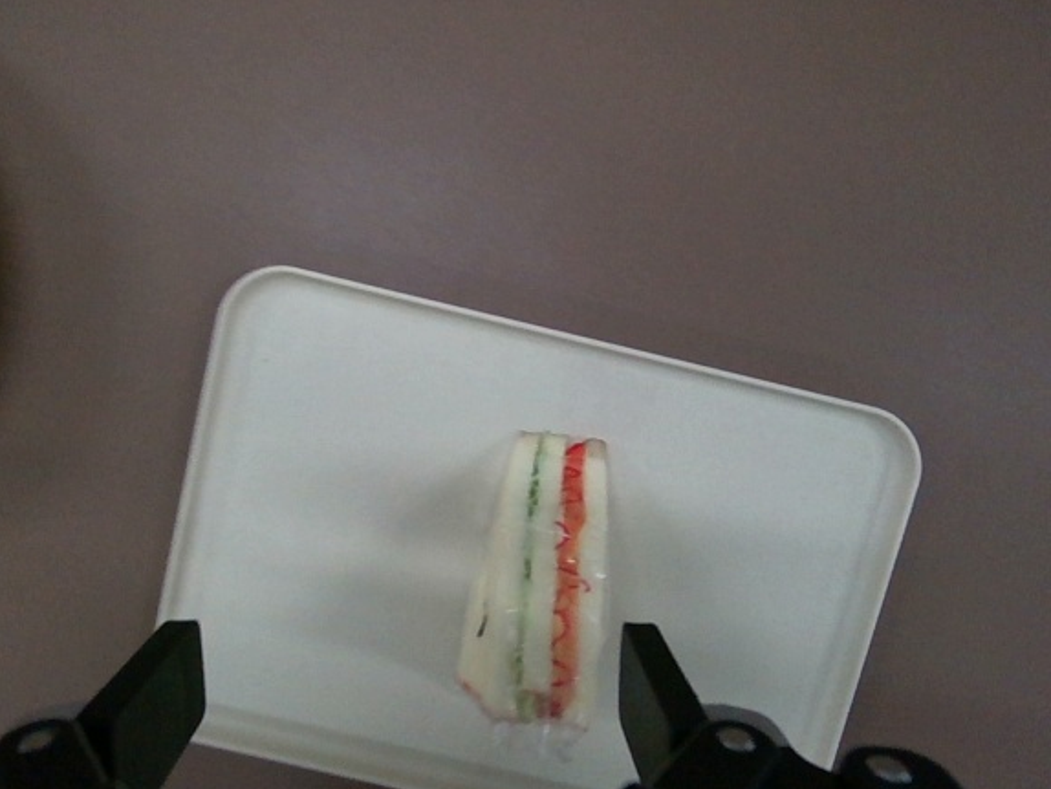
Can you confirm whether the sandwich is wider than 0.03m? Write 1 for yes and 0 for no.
1
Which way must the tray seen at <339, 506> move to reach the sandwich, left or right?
Right
